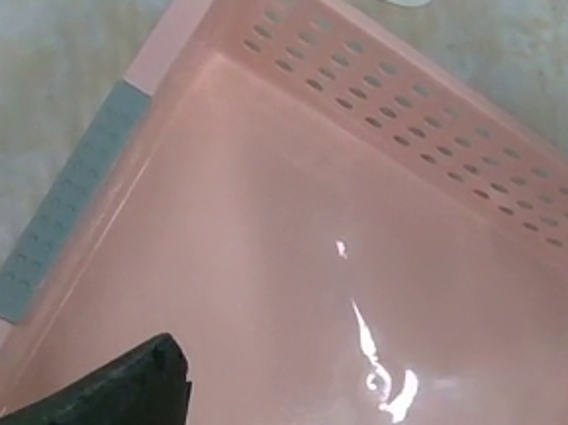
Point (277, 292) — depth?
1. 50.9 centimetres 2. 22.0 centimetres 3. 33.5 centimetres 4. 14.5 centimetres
3
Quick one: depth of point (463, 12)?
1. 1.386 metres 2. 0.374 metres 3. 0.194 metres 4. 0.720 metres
2
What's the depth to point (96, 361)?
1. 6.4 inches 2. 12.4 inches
2
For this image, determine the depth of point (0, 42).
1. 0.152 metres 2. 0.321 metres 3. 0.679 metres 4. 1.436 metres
2
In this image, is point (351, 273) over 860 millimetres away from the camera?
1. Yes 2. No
2
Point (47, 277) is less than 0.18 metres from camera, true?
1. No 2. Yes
1
